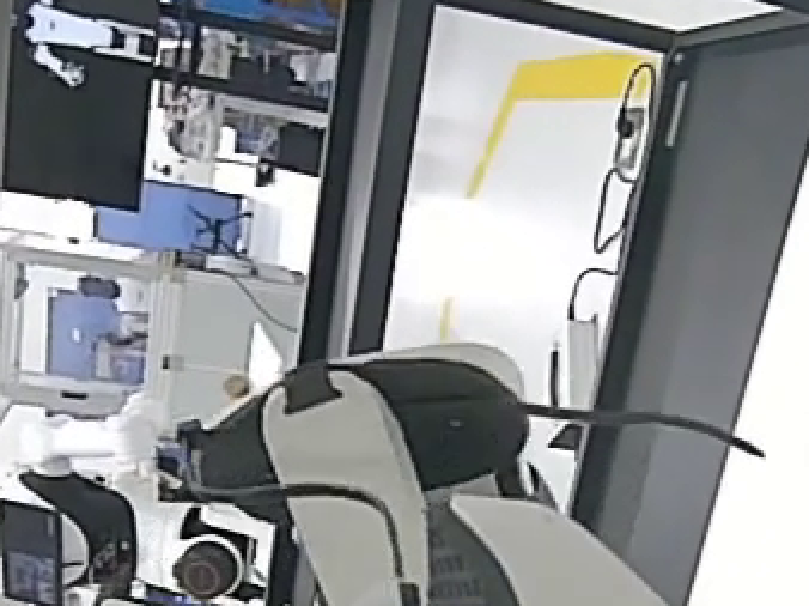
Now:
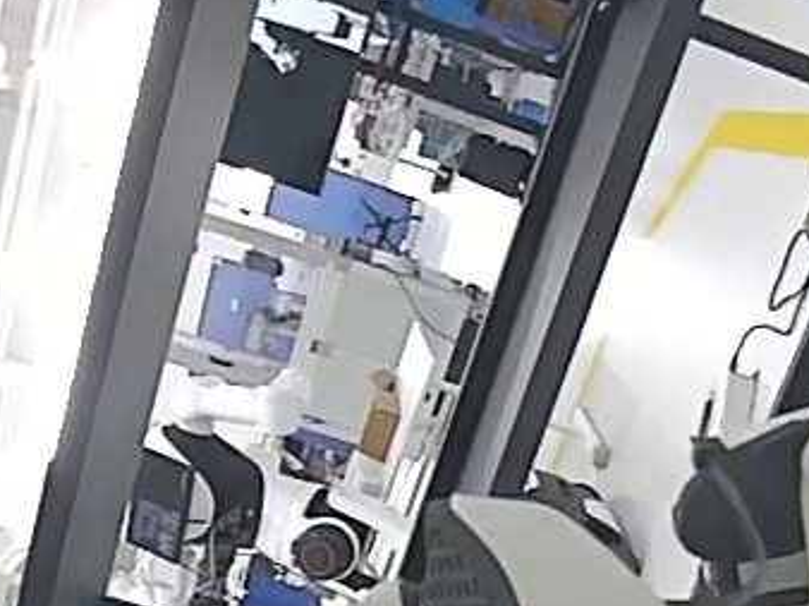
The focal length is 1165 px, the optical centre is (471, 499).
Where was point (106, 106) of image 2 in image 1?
out of view
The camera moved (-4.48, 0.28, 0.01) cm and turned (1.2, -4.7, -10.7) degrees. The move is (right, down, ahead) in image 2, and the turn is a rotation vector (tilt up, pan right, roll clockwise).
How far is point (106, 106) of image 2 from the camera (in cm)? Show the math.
In image 1: out of view, so can't triangulate
Depth ≈ 530.5 cm
